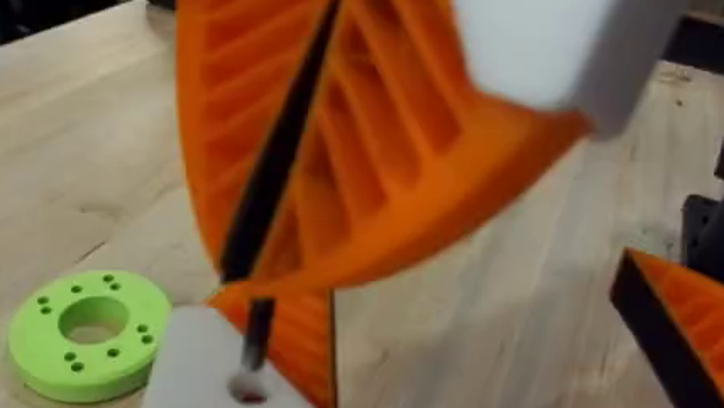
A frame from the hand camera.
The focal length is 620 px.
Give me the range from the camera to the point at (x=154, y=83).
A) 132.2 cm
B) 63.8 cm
B) 63.8 cm
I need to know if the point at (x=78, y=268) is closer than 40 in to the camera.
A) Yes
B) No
A) Yes
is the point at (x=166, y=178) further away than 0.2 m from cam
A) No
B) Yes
B) Yes
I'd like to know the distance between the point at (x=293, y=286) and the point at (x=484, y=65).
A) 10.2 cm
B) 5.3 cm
B) 5.3 cm
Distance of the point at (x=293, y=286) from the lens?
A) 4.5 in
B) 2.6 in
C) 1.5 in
A) 4.5 in
